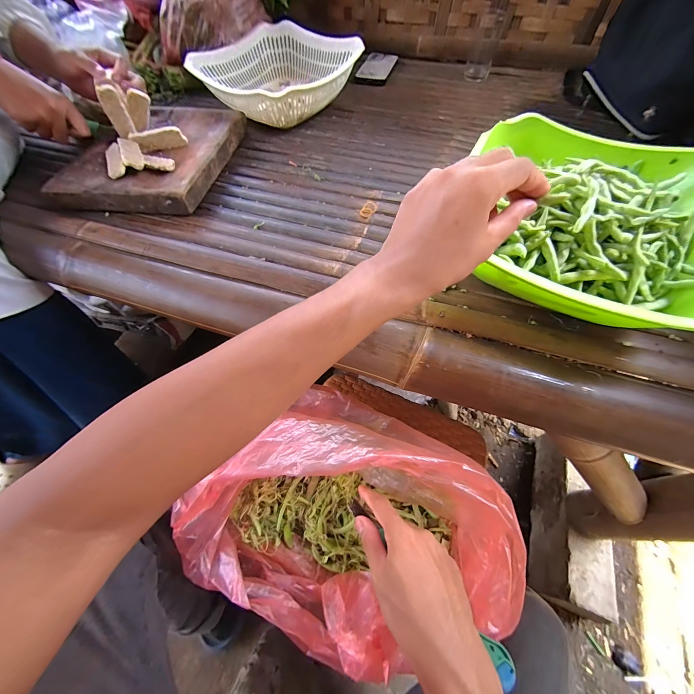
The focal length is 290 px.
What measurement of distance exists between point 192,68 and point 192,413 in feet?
2.322

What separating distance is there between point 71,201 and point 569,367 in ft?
2.365

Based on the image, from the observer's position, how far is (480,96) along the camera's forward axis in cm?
65.9

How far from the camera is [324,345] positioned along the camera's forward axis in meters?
0.188

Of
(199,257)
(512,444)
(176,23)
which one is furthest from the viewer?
(512,444)

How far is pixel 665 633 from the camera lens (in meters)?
0.681

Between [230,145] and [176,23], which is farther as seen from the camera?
[176,23]

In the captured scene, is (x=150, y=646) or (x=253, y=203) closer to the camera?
(x=150, y=646)

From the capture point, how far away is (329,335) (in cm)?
18.6

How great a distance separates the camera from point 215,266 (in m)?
0.387

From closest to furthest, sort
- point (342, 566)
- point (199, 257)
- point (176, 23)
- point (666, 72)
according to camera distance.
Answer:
point (342, 566) < point (199, 257) < point (666, 72) < point (176, 23)

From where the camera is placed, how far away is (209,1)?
602 millimetres

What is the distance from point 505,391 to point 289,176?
48.8cm

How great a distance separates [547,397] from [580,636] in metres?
0.773

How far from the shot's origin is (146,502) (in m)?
0.157

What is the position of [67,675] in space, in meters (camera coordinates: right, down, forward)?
(-0.237, 0.278, 0.249)

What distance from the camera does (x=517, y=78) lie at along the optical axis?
28.61 inches

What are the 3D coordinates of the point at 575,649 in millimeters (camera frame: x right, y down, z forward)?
(504, 669, 650)

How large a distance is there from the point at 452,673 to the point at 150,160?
0.701 m

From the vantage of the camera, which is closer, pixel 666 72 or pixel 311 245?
pixel 311 245

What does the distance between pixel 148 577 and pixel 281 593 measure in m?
0.152

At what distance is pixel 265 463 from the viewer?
0.951ft

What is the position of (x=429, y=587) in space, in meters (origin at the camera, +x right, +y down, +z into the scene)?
(0.065, 0.189, 0.231)
